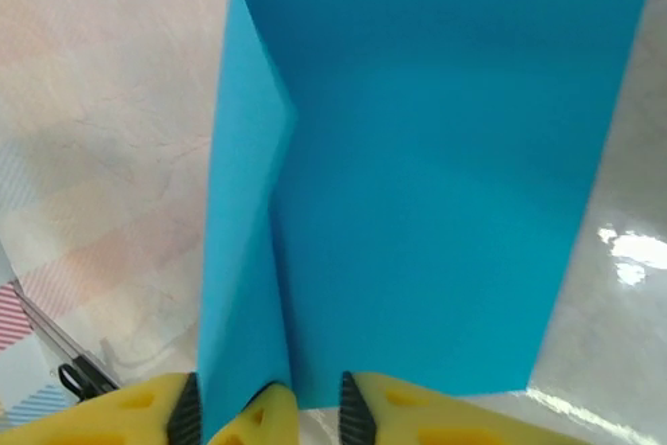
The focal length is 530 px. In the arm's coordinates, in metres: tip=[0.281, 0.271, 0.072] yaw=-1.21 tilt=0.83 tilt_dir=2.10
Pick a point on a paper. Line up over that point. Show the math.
Paper: at (418, 96)
Where the gripper would land: (450, 251)
Offset right in the image: about -0.014 m
Offset up in the image: about 0.035 m
Image right, in the arm's axes = (cos(yaw), sin(yaw)) = (cos(-1.21), sin(-1.21)) = (0.353, -0.936)
Image up, in the arm's axes = (-sin(yaw), cos(yaw)) = (0.936, 0.353)
Move = offset right * image right + offset up * image up = -0.014 * (0.353, -0.936) + 0.035 * (0.936, 0.353) = (0.028, 0.025) m
New position = tip + move = (0.281, 0.271) + (0.028, 0.025) = (0.309, 0.296) m
Length of the move = sqrt(0.028^2 + 0.025^2) = 0.038 m
Lined up before the move (within 0.02 m)? 0.038 >= 0.02, so no
